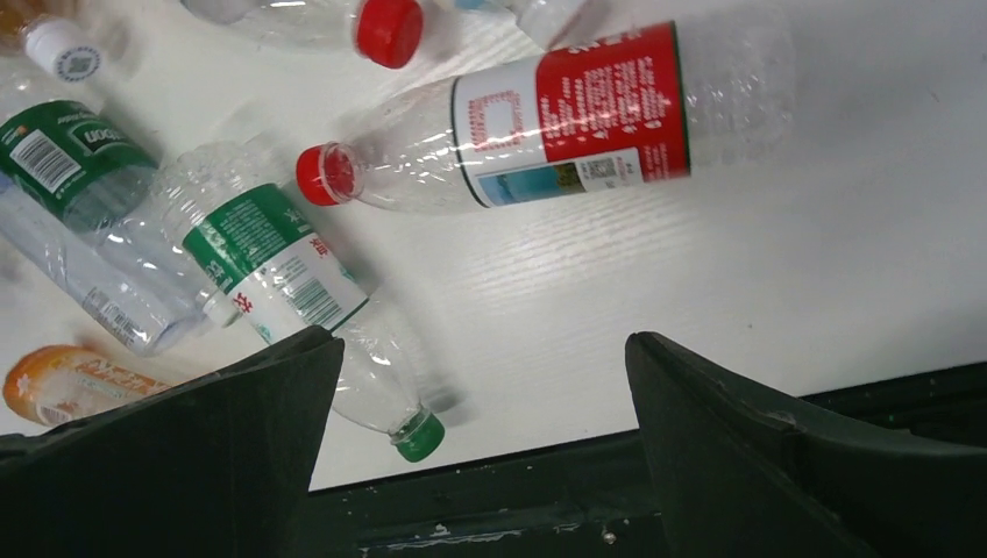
### how far the orange bottle near (66, 384) from gripper fingers
About 422 mm.

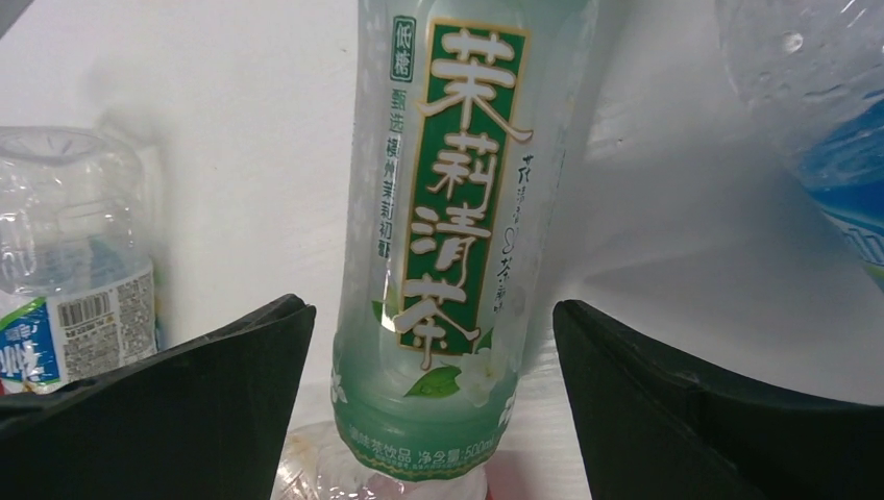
### how far the bottle near (78, 330) from gripper fingers
About 195 mm.

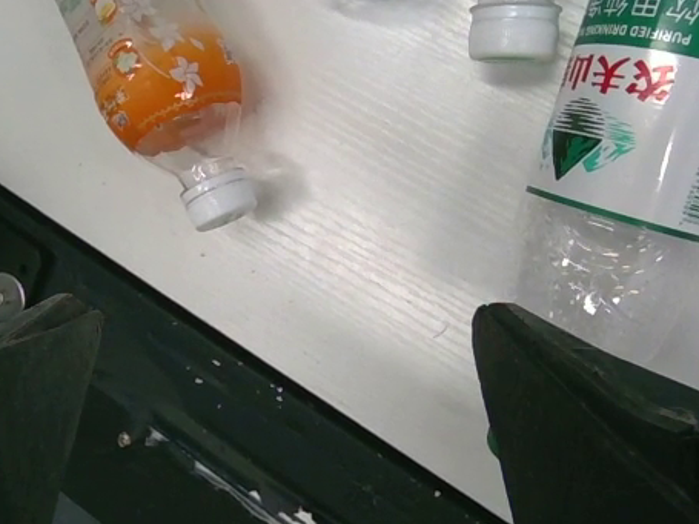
### how far the bottle near (151, 43) from gripper fingers
About 164 mm.

